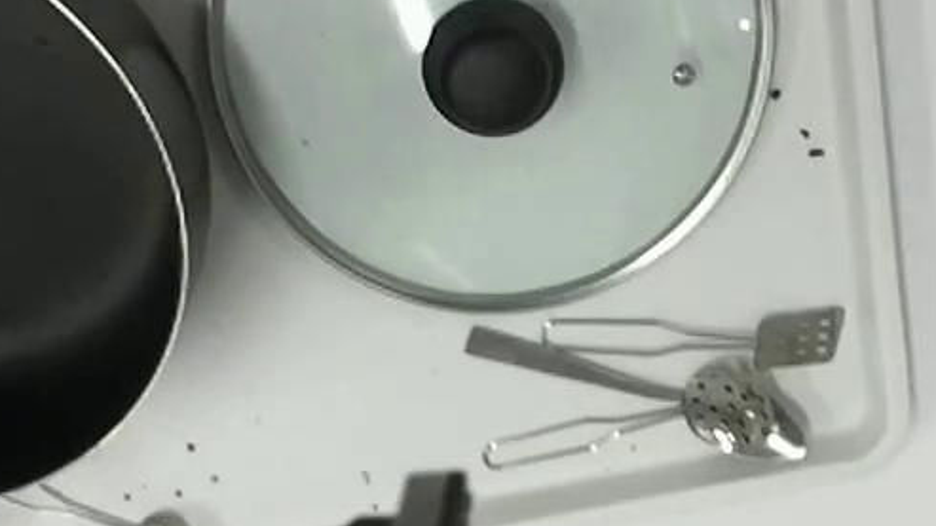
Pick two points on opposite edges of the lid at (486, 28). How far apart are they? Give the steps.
Real span ≈ 24.4 cm
Edge pixels: (211, 28), (771, 28)
Span in pixels = 771 − 211 = 560 px
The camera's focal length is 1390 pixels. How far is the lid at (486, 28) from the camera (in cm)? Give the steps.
Distance = focal length × real span ÷ span in pixels = 1390 × 24.4 ÷ 560 = 60.6 cm
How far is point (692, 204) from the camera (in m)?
0.642
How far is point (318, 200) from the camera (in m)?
0.639
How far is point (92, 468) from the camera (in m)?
0.683
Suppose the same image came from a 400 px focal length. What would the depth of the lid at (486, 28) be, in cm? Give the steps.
Distance = focal length × real span ÷ span in pixels = 400 × 24.4 ÷ 560 = 17.4 cm
